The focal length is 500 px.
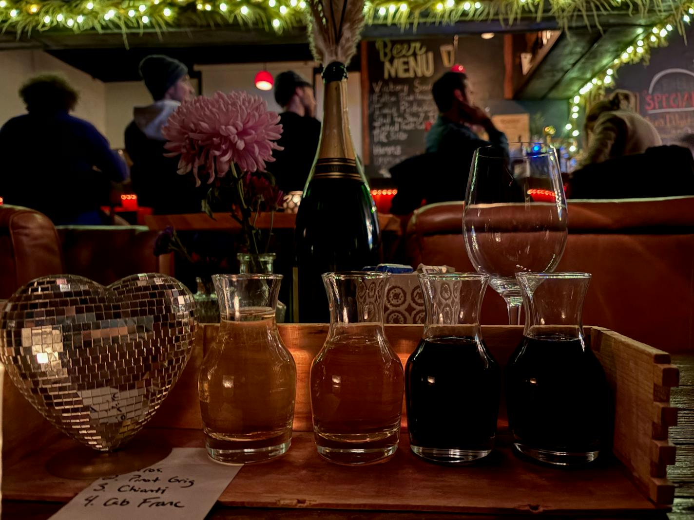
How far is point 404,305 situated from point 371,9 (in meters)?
2.44

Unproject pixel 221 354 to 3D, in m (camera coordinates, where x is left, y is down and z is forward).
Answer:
(0.12, 0.09, 0.46)

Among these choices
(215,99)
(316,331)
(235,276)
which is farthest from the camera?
(215,99)

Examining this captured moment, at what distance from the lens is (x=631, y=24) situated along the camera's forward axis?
3029mm

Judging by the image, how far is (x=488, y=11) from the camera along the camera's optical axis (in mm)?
2834

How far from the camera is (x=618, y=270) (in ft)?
4.53

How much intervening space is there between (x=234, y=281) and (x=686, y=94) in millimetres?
5010

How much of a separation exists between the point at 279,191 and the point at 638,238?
105cm

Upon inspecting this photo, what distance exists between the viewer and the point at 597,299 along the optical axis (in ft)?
4.55

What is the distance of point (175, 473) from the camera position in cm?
43

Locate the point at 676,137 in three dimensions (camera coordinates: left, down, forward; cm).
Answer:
(-281, -104, 427)

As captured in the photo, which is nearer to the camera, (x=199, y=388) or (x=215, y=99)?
(x=199, y=388)

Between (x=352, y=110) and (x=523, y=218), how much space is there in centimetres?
474

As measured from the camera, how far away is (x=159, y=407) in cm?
51

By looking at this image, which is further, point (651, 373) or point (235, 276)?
point (235, 276)

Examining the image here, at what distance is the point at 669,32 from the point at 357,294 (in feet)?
14.6

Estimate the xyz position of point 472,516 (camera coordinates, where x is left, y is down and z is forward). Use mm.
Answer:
(-89, 183, 358)

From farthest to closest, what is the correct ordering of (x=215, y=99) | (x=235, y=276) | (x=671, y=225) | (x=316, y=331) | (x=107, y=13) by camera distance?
1. (x=107, y=13)
2. (x=671, y=225)
3. (x=215, y=99)
4. (x=316, y=331)
5. (x=235, y=276)

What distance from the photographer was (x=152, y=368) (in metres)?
0.47

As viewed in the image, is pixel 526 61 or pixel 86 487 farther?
pixel 526 61

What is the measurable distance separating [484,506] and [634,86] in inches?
195

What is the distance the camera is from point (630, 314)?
138 cm

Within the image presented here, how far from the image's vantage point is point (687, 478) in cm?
41
